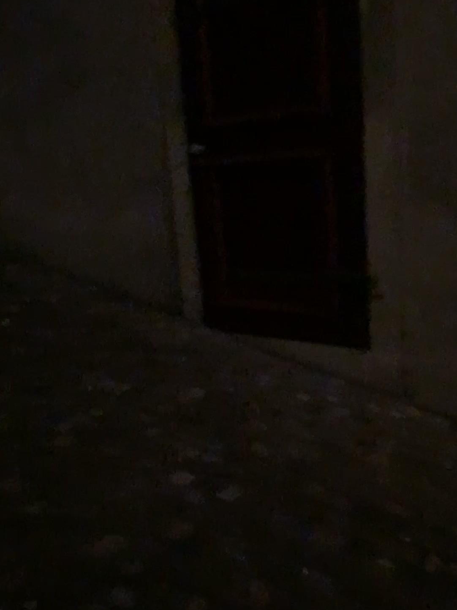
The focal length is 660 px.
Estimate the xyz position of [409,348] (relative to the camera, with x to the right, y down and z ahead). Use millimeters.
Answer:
(791, 193, 2923)

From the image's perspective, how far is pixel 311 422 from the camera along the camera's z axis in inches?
110

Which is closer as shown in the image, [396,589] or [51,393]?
[396,589]

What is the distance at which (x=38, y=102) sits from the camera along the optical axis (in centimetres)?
414

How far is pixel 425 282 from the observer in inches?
111

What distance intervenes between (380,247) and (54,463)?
1623 millimetres

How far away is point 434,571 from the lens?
2.01 metres

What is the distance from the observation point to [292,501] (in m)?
2.26

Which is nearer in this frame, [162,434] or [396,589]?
[396,589]

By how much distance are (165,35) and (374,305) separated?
174 cm

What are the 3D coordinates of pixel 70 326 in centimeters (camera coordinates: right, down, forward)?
(-85, 12, 353)

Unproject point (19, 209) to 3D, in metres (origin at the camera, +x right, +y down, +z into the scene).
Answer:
(-1.45, -0.66, 4.53)

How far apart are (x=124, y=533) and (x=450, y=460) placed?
1.30m

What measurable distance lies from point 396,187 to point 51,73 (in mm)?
2351

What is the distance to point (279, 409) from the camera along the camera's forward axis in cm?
286

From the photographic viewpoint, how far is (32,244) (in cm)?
452

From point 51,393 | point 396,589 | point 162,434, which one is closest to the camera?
point 396,589

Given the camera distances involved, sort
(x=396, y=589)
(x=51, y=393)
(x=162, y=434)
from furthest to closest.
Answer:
1. (x=51, y=393)
2. (x=162, y=434)
3. (x=396, y=589)

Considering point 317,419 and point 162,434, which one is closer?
point 162,434

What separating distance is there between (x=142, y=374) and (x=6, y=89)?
2.40 m

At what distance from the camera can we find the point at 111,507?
210 cm

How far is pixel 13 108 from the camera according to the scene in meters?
4.31

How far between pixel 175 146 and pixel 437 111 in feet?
4.65
